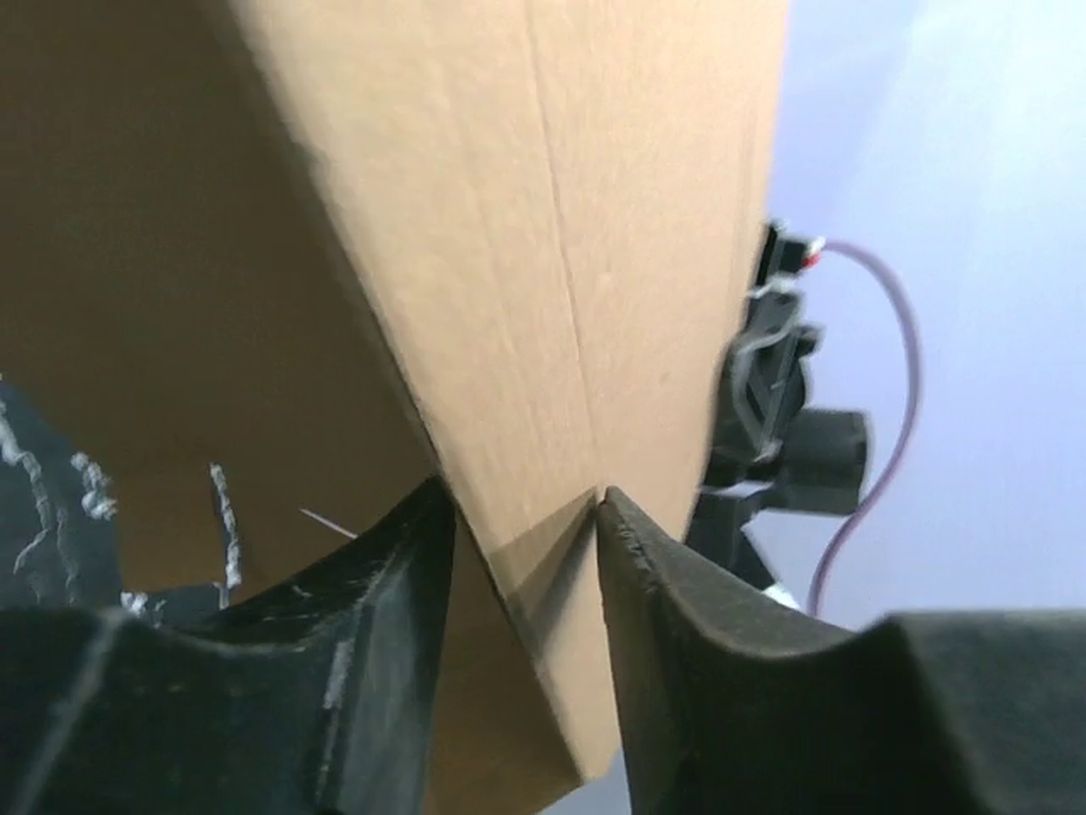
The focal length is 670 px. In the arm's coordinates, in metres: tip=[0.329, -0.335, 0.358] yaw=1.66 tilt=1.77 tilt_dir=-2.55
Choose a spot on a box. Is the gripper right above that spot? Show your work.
Box: pixel (453, 204)
Where the gripper would land: (522, 496)
Gap right in the image ≈ -0.063 m
Gap up in the image ≈ -0.037 m (measured in the arm's xy plane; from this camera angle, the point appears above the landing spot)
Image right, in the arm's axes = (cos(yaw), sin(yaw)) = (cos(1.66), sin(1.66)) = (-0.089, 0.996)
Image up, in the arm's axes = (-sin(yaw), cos(yaw)) = (-0.996, -0.089)
Move = gap right · image right + gap up · image up = -0.063 · (-0.089, 0.996) + (-0.037) · (-0.996, -0.089) = (0.042, -0.059) m
Target = tip + move = (0.329, -0.335) + (0.042, -0.059) = (0.371, -0.394) m
Distance to move = √(0.042² + (-0.059)²) = 0.072 m
Lined up (within 0.02 m)? 0.072 ≥ 0.02, so no
